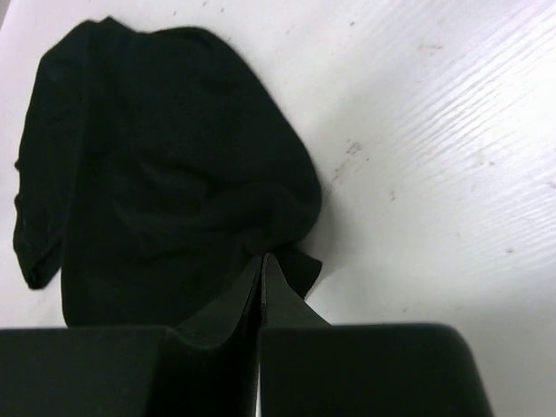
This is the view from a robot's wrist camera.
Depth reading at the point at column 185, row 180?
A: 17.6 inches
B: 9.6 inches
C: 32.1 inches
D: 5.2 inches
B: 9.6 inches
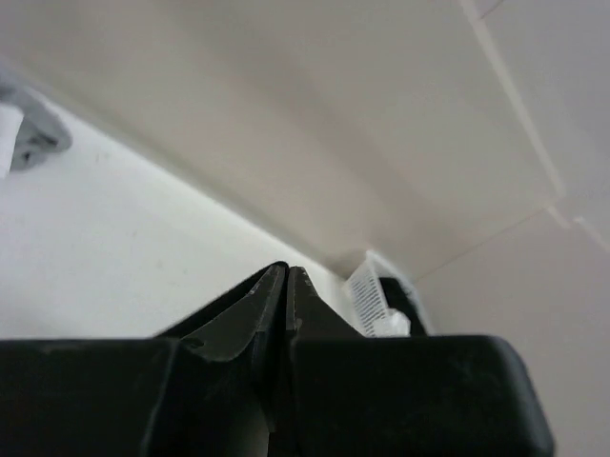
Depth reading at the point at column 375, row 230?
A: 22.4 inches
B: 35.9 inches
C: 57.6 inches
B: 35.9 inches
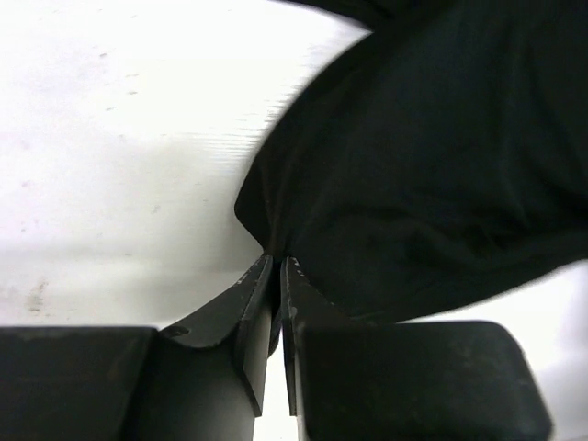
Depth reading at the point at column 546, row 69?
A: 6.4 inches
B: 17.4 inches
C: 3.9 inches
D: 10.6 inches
D: 10.6 inches
